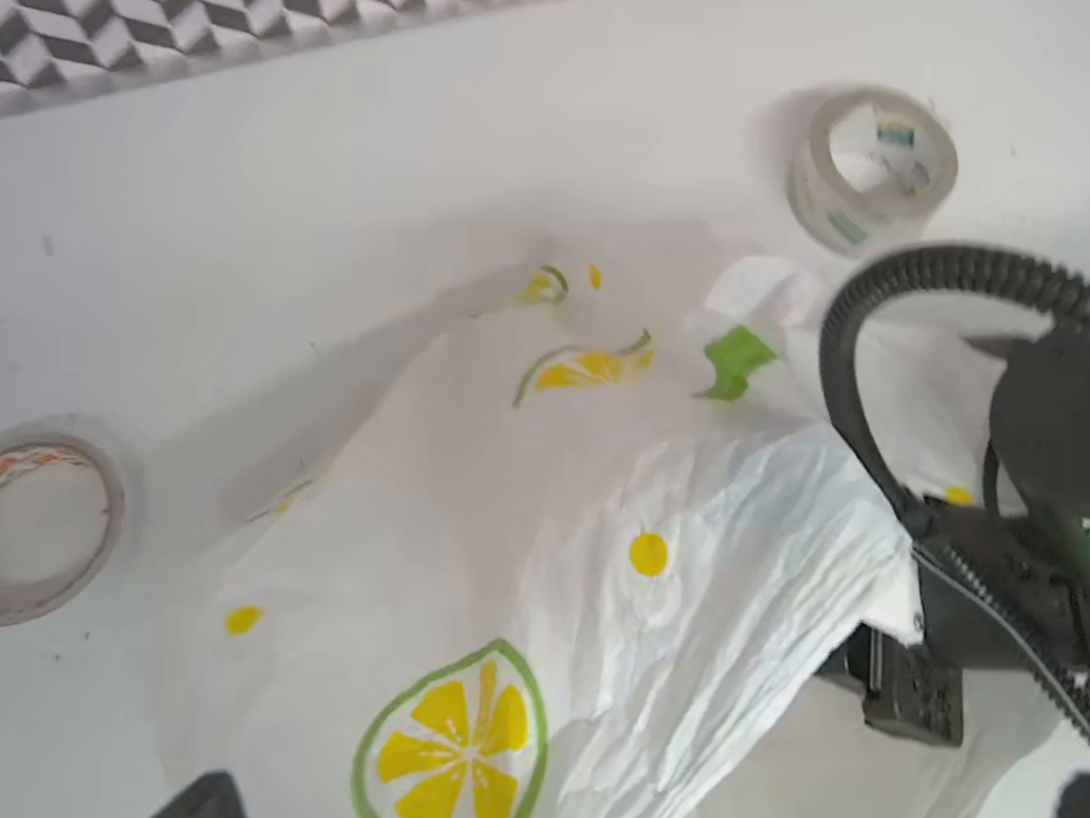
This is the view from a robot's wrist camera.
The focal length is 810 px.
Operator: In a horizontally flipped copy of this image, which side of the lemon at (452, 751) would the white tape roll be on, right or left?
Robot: left
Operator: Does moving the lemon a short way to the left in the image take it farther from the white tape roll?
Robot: yes
